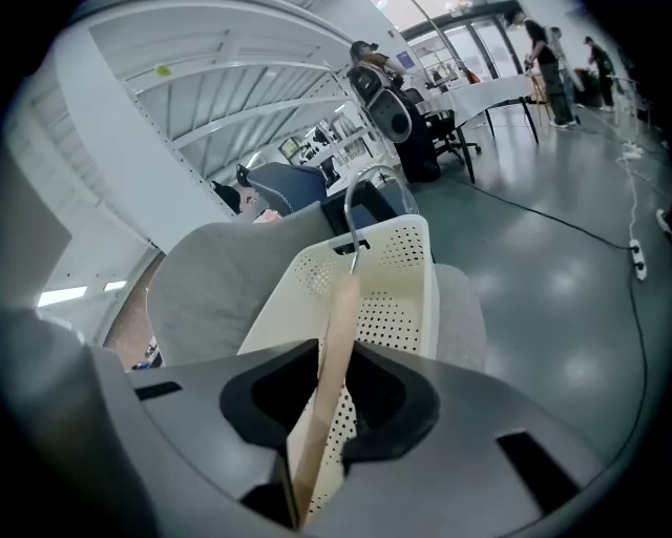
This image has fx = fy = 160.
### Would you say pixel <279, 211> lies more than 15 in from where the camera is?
Yes

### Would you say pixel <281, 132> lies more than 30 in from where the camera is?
Yes

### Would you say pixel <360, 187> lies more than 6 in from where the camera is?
Yes

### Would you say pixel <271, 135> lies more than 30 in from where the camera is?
Yes

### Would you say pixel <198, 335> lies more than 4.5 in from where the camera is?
Yes

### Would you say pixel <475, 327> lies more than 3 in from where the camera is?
Yes

